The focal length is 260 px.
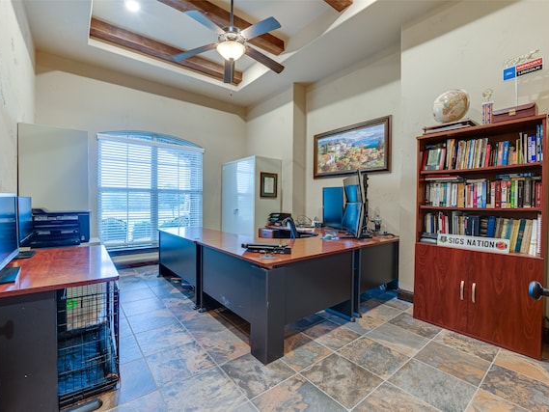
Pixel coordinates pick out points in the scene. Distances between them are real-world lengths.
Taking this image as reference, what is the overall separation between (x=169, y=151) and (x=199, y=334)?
3.62m

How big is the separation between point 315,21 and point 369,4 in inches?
33.1

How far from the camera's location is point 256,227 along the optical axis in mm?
4584

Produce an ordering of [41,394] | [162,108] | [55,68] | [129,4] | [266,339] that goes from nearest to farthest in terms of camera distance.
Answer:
1. [41,394]
2. [266,339]
3. [129,4]
4. [55,68]
5. [162,108]

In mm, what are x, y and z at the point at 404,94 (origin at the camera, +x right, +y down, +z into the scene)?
(1514, -1306, 3109)

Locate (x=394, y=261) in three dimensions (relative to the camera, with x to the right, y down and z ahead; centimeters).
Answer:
(144, 68, 321)

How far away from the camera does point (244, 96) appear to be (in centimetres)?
526

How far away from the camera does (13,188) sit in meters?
2.53

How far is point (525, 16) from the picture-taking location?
2.34 meters

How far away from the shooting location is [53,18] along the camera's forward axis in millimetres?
2937

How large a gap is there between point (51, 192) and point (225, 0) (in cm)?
307

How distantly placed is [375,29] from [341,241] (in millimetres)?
2611

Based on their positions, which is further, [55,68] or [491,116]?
[55,68]

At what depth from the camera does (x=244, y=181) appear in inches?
189

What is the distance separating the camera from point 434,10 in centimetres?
287

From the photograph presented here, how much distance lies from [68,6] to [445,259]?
4.64 m

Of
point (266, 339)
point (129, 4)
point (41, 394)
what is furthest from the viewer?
point (129, 4)

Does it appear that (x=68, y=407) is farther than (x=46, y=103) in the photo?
No

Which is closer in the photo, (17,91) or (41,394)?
(41,394)

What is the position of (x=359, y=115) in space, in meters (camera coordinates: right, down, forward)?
(1.26, -1.36, 3.96)

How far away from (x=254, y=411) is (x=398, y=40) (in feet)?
13.8

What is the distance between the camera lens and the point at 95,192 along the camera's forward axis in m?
4.08

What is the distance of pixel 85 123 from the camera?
3.96 metres
